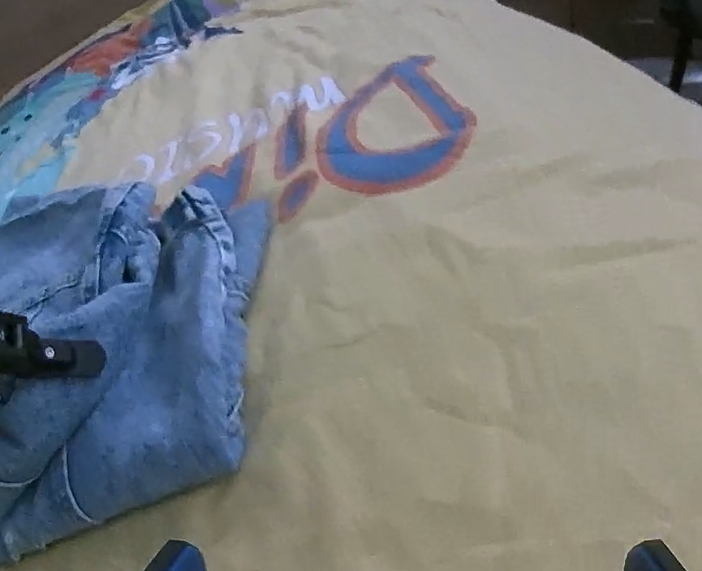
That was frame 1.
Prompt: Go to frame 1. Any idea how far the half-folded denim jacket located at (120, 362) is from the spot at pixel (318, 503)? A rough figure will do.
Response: 152 millimetres.

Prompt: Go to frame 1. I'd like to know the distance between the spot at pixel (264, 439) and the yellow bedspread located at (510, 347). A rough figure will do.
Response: 133 millimetres.

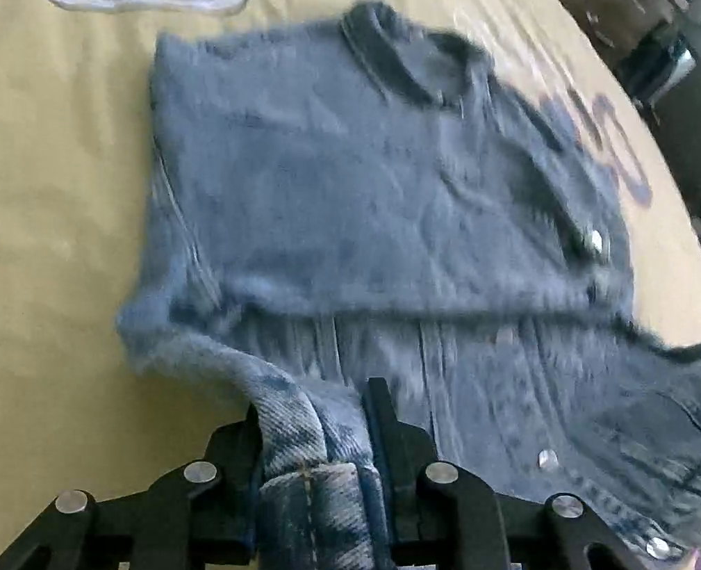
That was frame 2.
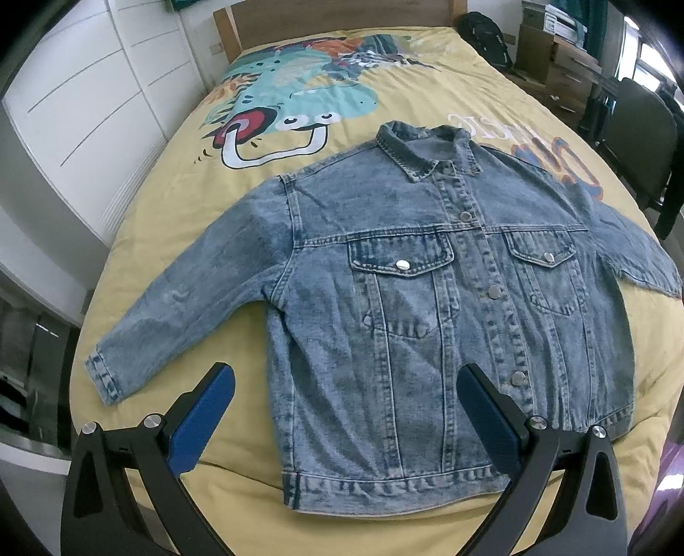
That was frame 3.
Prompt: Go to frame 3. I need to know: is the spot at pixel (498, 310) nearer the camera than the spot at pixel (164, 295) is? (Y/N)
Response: Y.

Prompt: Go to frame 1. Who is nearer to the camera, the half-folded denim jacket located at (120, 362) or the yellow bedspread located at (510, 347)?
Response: The yellow bedspread.

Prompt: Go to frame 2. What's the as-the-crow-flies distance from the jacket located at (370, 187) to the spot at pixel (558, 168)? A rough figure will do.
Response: 268 millimetres.

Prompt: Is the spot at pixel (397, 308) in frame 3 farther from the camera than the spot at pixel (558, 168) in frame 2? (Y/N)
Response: N.

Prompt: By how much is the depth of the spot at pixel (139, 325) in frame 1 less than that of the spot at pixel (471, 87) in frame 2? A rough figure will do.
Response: 106 millimetres.

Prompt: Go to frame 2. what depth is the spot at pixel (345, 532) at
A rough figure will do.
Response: 74 millimetres.

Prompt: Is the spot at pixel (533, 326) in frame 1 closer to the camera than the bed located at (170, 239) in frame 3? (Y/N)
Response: Y.

